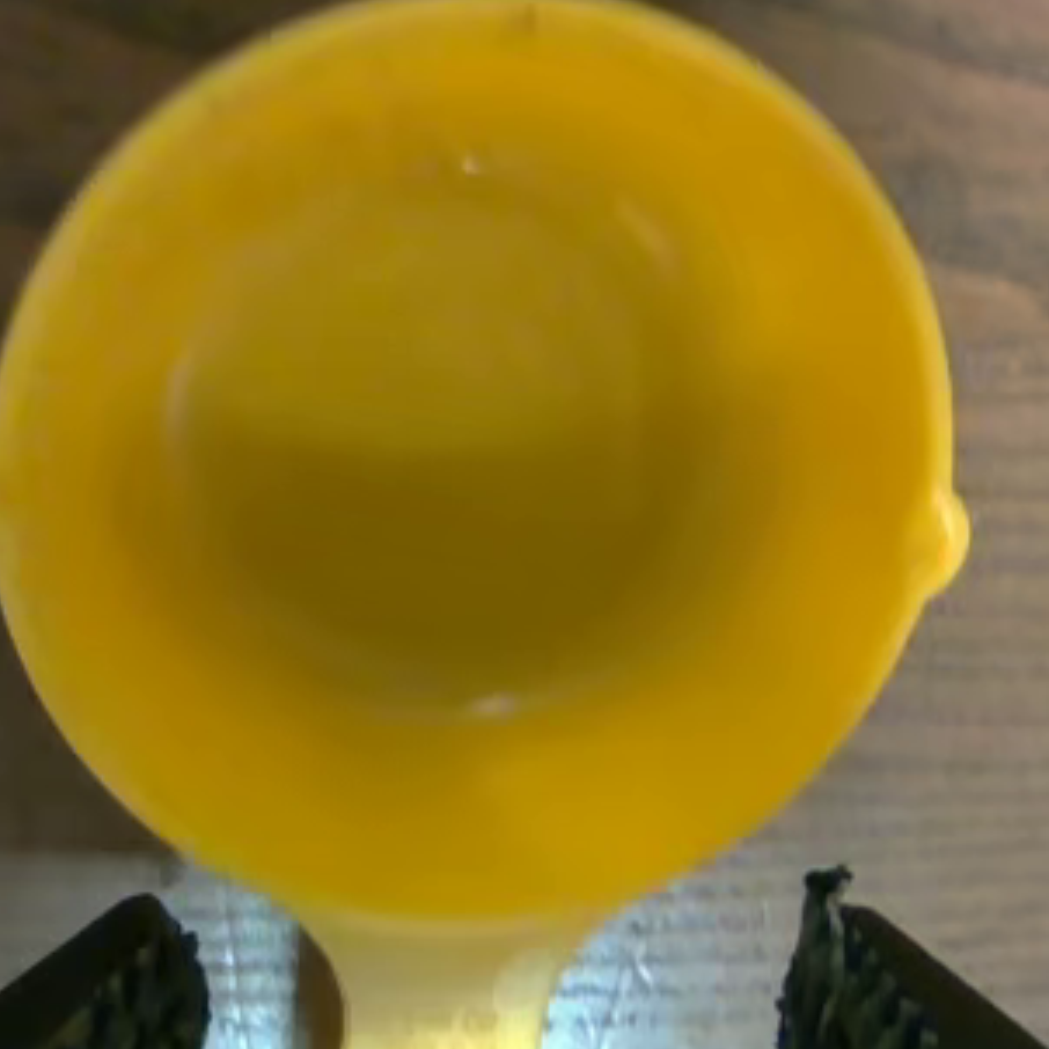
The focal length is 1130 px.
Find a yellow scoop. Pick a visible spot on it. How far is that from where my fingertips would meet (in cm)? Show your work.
Where the fingertips would meet: pixel (489, 973), depth ~ 9.5 cm
Yellow scoop: pixel (460, 515), depth ~ 10.1 cm
Forward = object depth - fingertip depth = 10.1 - 9.5 = 0.6 cm
Right of the fingertips ~ -0.3 cm
Down from the fingertips ~ -3.9 cm
Total distance = sqrt(forward**2 + right**2 + down**2) = sqrt(0.6**2 + (-0.3)**2 + (-3.9)**2) = 4.0 cm
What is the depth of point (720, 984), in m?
0.123
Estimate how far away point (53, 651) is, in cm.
7.3
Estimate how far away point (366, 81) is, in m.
0.082
